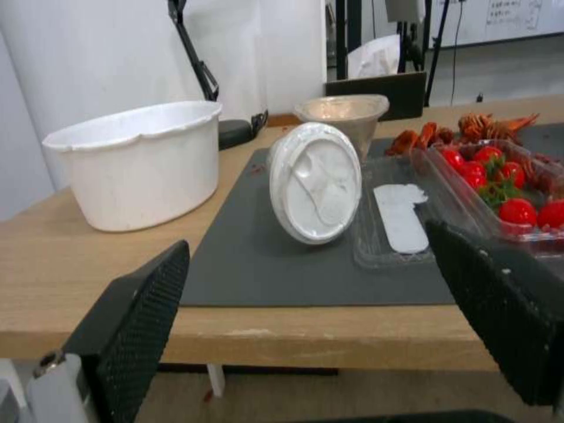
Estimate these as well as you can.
(1) Less than 460 mm from the camera: is that where the spot at pixel (230,34) is?
Solution: no
(2) Less than 400 mm from the camera: is that where the spot at pixel (389,278) is?
Solution: yes
(3) Less than 200 mm from the camera: is that where the spot at pixel (170,311) is?
Solution: yes
(4) Less than 200 mm from the camera: is that where the spot at pixel (91,145) is?
Solution: no
(5) Less than 800 mm from the camera: is that where the spot at pixel (447,386) is?
Solution: no
